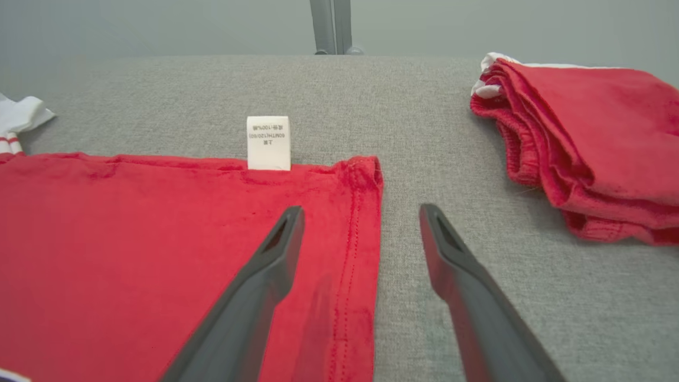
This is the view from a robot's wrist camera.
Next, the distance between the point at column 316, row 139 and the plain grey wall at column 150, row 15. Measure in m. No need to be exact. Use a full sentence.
From the point at column 316, row 139 to the plain grey wall at column 150, row 15 it is 0.61 m.

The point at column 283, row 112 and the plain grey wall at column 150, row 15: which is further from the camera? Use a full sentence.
Measured from the camera, the farther of the point at column 283, row 112 and the plain grey wall at column 150, row 15 is the plain grey wall at column 150, row 15.

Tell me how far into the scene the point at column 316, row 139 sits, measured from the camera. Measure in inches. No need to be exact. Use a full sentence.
In camera coordinates, the point at column 316, row 139 has a depth of 8 in.

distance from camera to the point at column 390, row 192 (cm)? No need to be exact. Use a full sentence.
From the lens, the point at column 390, row 192 is about 18 cm away.

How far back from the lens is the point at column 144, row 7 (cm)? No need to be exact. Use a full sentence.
In camera coordinates, the point at column 144, row 7 has a depth of 57 cm.

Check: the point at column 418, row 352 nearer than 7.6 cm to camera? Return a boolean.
False

